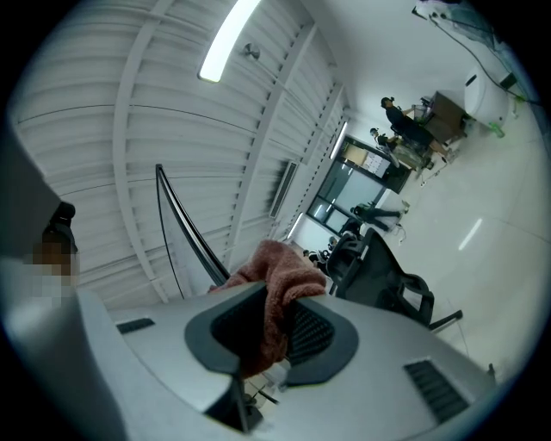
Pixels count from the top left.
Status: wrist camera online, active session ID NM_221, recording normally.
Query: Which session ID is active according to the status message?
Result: NM_221
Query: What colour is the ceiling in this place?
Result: White or pale grey
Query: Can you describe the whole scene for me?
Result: This is a tilted fisheye view of a large indoor workspace with a ribbed ceiling, bright lights and a pale, shiny floor. A gripper with dark jaws is in the foreground with a piece of cloth at it, and a black chair stands just beyond. Farther back there are people, boxes and a glazed, dark-framed section of wall.
Query: What is the distance between the camera and the office chair at <387, 276>?
Result: It's roughly 0.58 metres from the lens.
Query: At what distance from the camera does the point at <297, 118> appear?
Result: Roughly 2.13 metres from the viewpoint.
Query: By how much does the camera's distance to the point at <261, 178> exceed its distance to the point at <185, 167>?
Result: I'd say 1.18 metres.
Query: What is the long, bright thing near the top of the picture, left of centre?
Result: It is a ceiling light that is switched on.
